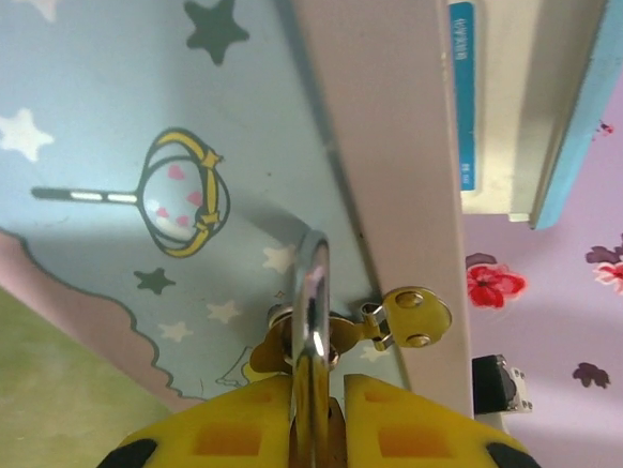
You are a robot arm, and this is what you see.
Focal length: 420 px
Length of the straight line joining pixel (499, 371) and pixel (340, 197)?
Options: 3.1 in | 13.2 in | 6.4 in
6.4 in
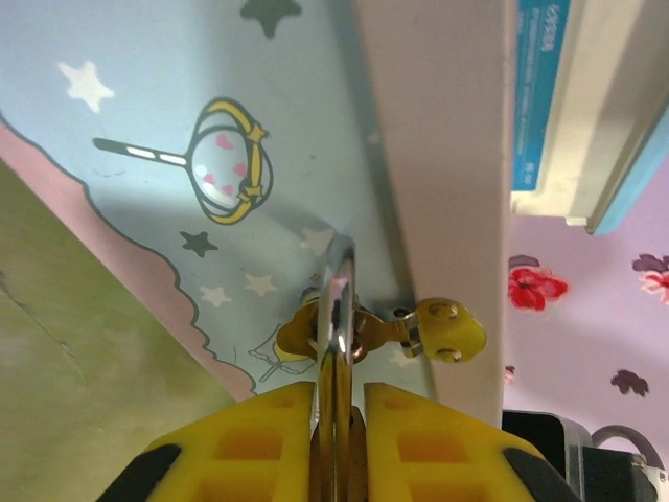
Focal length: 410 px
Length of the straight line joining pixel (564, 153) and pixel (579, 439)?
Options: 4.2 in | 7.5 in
7.5 in
